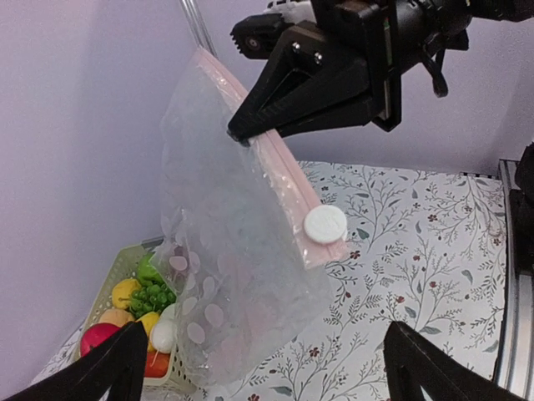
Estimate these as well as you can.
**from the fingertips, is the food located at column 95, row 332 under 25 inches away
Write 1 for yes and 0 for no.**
1

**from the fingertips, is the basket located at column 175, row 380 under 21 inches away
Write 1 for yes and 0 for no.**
1

